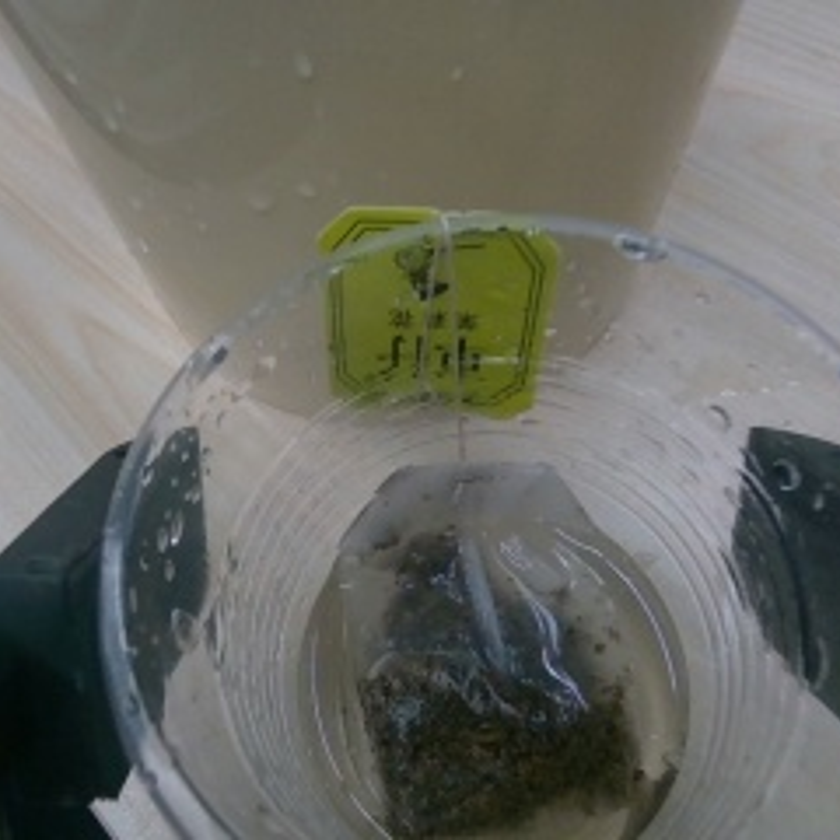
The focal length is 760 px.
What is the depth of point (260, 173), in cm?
11.9
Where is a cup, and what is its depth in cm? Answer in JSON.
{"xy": [257, 113], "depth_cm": 11.0}
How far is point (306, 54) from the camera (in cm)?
10.1
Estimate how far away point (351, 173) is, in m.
0.118
